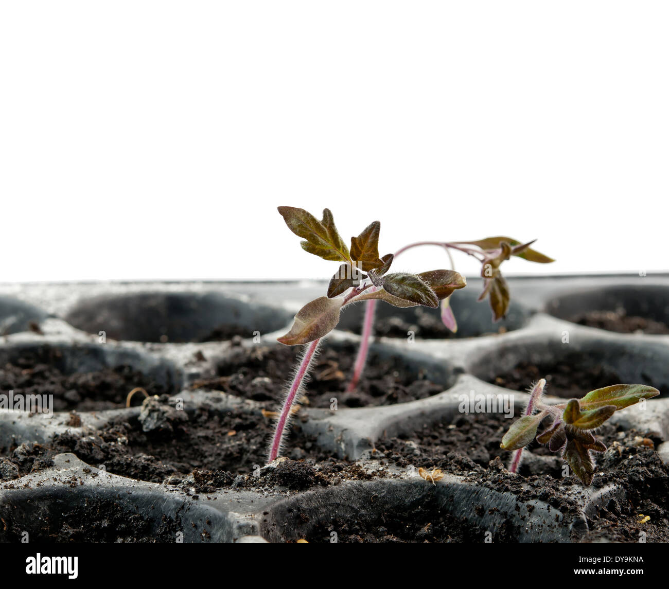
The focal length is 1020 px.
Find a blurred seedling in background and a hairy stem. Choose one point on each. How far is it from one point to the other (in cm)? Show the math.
Blurred seedling in background: pixel (488, 274), depth ≈ 19.0 cm
Hairy stem: pixel (298, 383), depth ≈ 17.5 cm
Difference across the image ≈ 4.0 cm
Depth difference = 19.0 - 17.5 = 1.5 cm
Straight-line distance = sqrt(difference across the image^2 + depth difference^2) = sqrt(4.0^2 + 1.5^2) = 4.3 cm
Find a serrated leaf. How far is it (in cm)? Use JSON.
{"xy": [513, 243], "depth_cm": 20.0}
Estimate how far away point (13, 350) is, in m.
0.262
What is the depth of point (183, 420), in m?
0.212
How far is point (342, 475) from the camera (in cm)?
18.2
